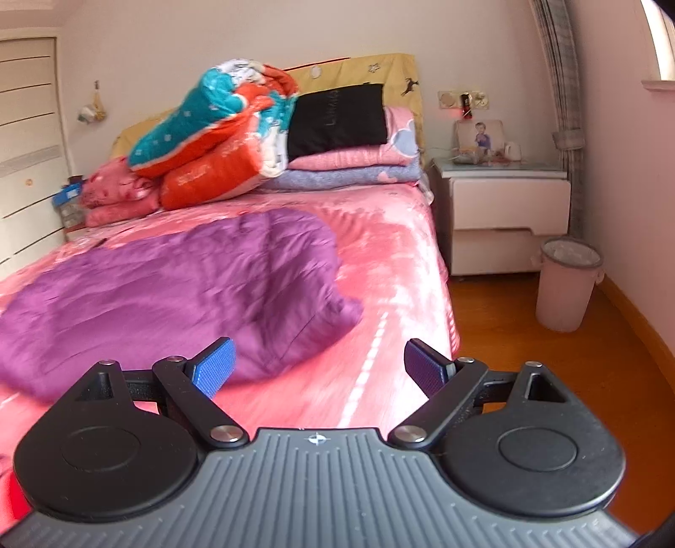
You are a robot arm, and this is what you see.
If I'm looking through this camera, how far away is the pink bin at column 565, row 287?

74.3 centimeters

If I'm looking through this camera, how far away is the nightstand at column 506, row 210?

93.6 centimeters

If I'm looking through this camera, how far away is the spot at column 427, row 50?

104.7 centimeters

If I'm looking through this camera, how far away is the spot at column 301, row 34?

111.9 centimeters

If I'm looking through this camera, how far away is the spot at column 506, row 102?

106.5 centimeters

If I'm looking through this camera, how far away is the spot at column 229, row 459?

5.1 centimeters

